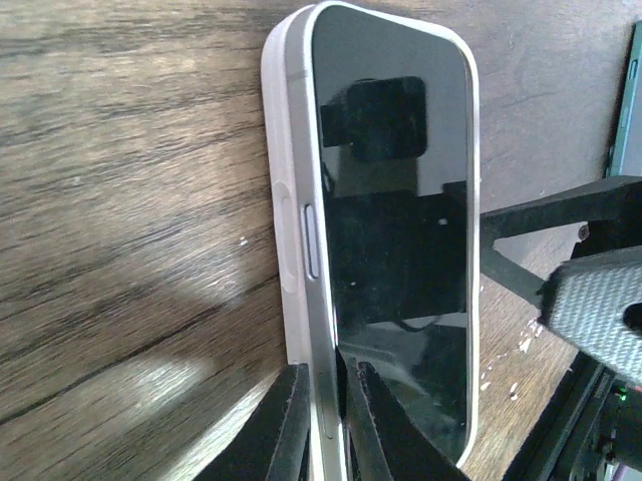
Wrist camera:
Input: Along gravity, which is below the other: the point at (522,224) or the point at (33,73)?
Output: point at (33,73)
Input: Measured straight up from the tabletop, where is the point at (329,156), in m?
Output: 0.019
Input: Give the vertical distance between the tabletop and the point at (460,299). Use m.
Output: 0.019
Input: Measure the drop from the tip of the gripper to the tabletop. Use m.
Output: 0.017
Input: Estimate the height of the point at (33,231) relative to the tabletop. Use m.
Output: 0.000
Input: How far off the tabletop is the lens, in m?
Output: 0.084
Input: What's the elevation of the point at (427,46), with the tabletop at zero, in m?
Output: 0.019
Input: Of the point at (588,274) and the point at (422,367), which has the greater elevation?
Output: point at (588,274)
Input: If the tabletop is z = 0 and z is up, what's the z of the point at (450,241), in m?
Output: 0.019
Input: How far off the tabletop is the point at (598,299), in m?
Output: 0.062
